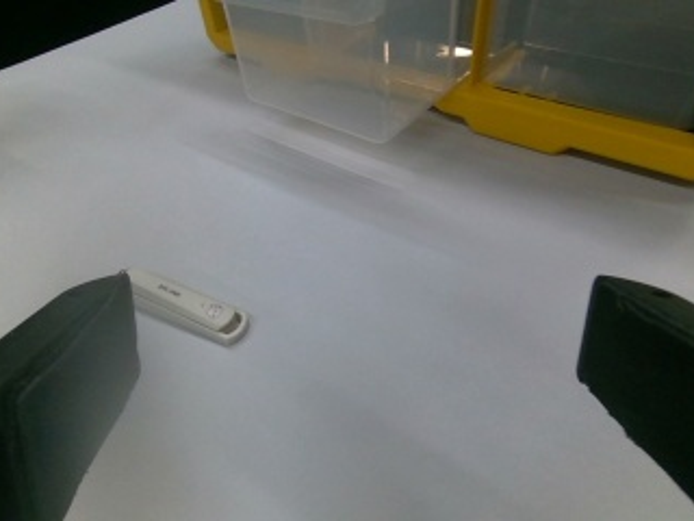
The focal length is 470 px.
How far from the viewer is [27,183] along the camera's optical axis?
11.85 inches

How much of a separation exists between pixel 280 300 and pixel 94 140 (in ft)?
0.739

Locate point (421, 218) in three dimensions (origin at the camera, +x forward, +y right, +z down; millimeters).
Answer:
(250, 39, -22)

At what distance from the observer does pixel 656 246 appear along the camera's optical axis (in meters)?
0.225

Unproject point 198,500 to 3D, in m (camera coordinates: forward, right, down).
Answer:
(0.155, -0.050, 0.081)

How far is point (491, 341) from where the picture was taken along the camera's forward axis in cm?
19.4

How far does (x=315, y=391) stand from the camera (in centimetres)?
18.1

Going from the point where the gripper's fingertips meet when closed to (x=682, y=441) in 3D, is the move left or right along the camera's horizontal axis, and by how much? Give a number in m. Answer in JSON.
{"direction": "right", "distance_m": 0.050}

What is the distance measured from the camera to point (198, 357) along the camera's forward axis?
19.5 cm

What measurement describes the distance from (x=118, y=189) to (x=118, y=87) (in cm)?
16.6

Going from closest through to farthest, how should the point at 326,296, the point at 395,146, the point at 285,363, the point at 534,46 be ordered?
the point at 285,363 < the point at 326,296 < the point at 534,46 < the point at 395,146

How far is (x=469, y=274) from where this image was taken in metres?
0.220

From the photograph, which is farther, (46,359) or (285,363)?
(285,363)

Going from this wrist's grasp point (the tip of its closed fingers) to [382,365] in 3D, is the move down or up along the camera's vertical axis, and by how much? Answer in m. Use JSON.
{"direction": "down", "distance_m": 0.035}

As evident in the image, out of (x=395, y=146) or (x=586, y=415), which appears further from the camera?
(x=395, y=146)

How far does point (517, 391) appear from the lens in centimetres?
17.7

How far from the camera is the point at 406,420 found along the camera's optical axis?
172 millimetres

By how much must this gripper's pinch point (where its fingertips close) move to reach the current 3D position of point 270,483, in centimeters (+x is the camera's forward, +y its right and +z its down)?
(4.5, -2.7, 6.9)

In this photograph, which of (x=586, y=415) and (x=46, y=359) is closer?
(x=46, y=359)

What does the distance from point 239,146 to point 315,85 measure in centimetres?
8.1

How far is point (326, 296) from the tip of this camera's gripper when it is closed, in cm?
10.4

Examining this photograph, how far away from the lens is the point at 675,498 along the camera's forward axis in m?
0.150

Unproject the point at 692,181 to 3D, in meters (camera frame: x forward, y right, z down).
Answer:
(0.255, 0.178, -0.041)

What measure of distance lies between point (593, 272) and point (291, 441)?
0.491 ft

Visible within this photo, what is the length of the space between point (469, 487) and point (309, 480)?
0.171 ft

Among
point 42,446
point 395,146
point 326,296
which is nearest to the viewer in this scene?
point 42,446

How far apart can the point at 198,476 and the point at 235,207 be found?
15.1 cm
